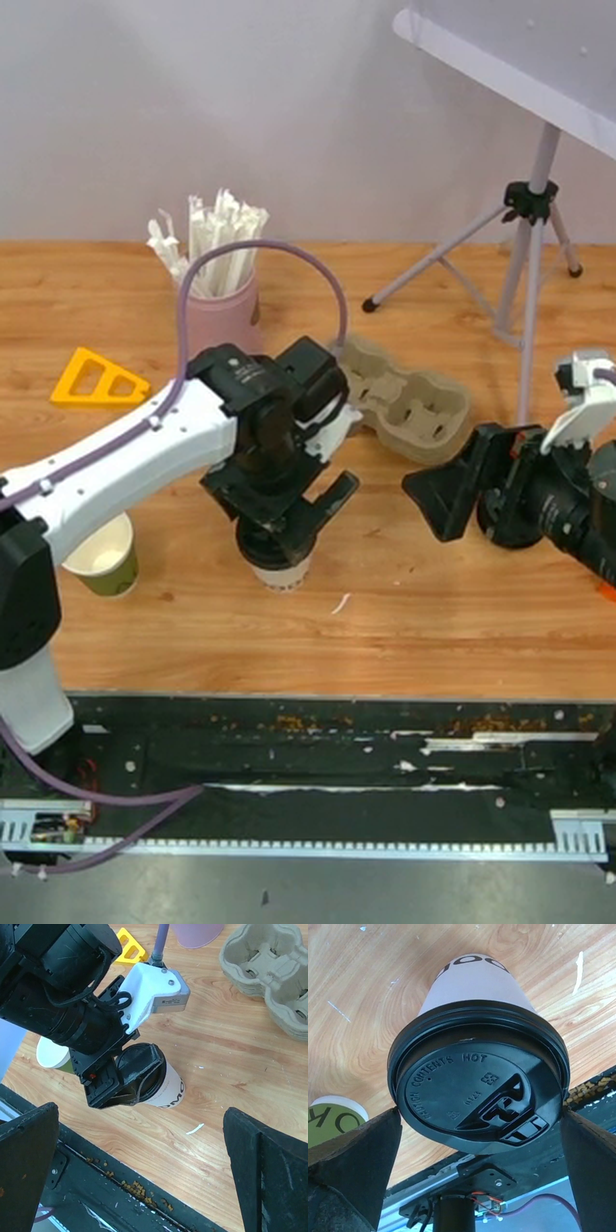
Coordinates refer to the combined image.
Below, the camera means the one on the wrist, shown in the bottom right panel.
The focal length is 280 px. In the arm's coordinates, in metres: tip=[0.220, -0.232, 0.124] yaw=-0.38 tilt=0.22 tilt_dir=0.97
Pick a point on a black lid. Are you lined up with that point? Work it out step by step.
Black lid: at (479, 1094)
Spot straight below the gripper: (480, 1113)
Error right in the picture: about -0.002 m
Error up in the picture: about 0.023 m
Picture right, in the arm's axes = (cos(yaw), sin(yaw)) = (cos(-0.38), sin(-0.38)) = (0.929, -0.371)
Picture up, in the arm's axes = (-sin(yaw), cos(yaw)) = (0.371, 0.929)
Move = error right * picture right + error up * picture up = -0.002 * (0.929, -0.371) + 0.023 * (0.371, 0.929) = (0.007, 0.022) m
Goal = tip + move = (0.220, -0.232) + (0.007, 0.022) = (0.227, -0.210) m
Length of the move = sqrt(0.007^2 + 0.022^2) = 0.023 m
Lined up (within 0.02 m)? 0.023 >= 0.02, so no
